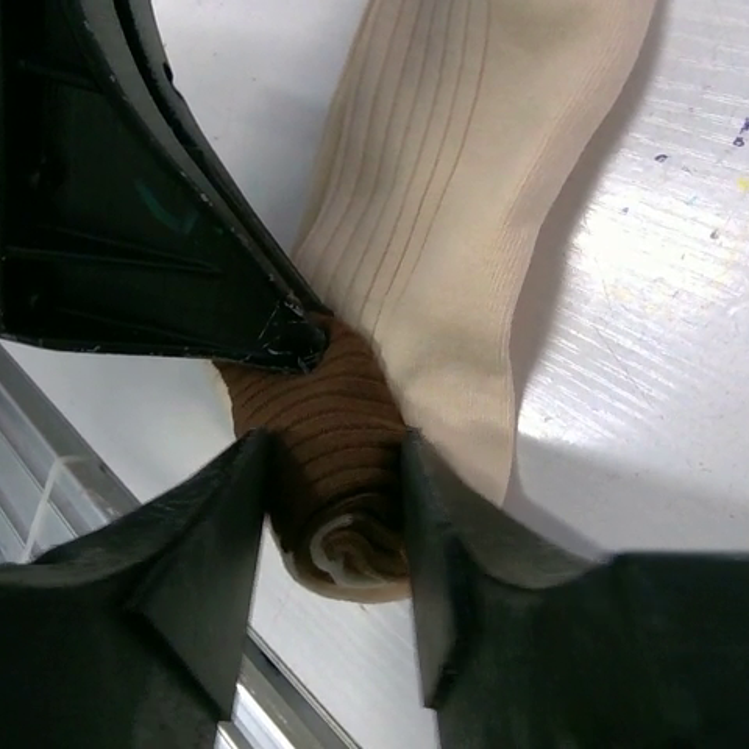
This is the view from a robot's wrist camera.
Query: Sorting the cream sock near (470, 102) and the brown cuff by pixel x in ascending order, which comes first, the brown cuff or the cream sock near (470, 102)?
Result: the brown cuff
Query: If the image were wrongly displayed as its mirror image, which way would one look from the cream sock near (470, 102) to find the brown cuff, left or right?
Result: right
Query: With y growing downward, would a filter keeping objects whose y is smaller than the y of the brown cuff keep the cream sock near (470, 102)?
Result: yes
